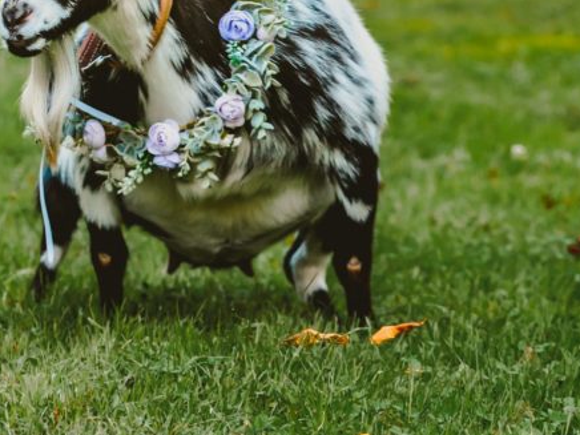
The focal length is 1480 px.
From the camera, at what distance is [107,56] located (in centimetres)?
387

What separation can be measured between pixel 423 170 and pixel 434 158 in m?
0.29

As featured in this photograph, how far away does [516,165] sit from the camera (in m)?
7.06

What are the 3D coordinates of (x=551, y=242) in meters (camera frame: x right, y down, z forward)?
(0.98, 0.09, 5.74)

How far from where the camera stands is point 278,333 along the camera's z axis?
428cm

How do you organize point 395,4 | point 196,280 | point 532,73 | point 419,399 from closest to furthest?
1. point 419,399
2. point 196,280
3. point 532,73
4. point 395,4

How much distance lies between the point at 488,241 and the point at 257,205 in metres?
1.80

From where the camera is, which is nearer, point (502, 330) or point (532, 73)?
point (502, 330)

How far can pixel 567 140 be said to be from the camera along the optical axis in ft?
24.6

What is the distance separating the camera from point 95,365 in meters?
3.88

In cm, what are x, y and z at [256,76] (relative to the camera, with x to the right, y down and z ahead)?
(-9, -37, 388)

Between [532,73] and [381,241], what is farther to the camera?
[532,73]

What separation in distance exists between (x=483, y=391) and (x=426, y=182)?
2760 millimetres

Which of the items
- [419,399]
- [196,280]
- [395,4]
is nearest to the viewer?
[419,399]

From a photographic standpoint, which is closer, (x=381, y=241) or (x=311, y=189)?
(x=311, y=189)

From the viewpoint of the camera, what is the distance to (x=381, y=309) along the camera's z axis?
4682 mm

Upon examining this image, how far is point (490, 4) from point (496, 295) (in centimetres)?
868

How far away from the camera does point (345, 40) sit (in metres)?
4.22

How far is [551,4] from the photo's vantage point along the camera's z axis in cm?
1322

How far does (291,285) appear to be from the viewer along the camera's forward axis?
4.83 metres

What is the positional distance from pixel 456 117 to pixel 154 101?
420 centimetres

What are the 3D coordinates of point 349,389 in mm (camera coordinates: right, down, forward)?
(146, 433, 3823)

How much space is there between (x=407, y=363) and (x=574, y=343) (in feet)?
2.00
